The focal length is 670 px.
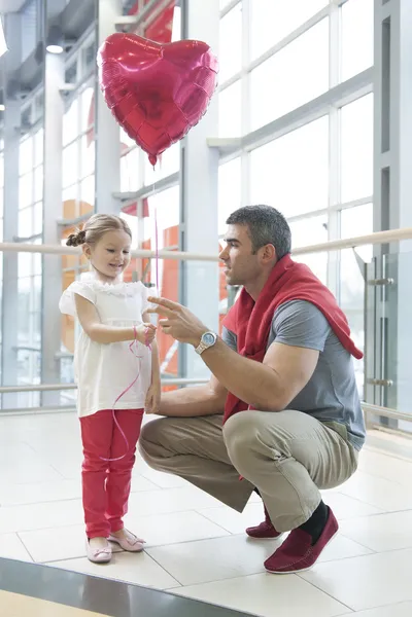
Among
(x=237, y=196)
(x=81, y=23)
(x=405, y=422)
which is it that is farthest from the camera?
(x=81, y=23)

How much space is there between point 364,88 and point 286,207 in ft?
4.61

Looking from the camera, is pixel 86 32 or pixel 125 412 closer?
pixel 125 412

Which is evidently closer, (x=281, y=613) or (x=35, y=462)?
(x=281, y=613)

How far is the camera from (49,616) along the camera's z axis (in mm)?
1359

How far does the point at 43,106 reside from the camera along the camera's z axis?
10047mm

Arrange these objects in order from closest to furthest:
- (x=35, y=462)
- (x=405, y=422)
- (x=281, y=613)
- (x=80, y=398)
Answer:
(x=281, y=613)
(x=80, y=398)
(x=35, y=462)
(x=405, y=422)

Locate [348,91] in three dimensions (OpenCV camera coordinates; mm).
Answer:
(1099, -1678, 5141)

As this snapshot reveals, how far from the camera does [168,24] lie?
26.2 ft

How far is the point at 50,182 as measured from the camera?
989 centimetres

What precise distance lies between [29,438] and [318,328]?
2.12 metres

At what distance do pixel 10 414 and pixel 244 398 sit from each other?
2.70 meters

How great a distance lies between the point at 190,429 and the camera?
1.89m

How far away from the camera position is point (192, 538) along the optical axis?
1895 millimetres

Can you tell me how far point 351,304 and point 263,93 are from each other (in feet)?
12.8

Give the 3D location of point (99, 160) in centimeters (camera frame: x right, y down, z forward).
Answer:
(-143, -198, 896)

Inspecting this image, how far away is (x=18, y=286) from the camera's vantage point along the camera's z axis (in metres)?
4.22

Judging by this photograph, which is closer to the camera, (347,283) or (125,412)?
(125,412)

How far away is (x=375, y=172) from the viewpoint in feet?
14.3

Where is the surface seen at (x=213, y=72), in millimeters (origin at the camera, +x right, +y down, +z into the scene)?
(23, -719, 2029)

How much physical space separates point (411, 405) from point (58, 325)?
2.21 meters

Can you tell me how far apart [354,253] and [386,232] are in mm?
468

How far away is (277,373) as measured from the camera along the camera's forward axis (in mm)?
1577
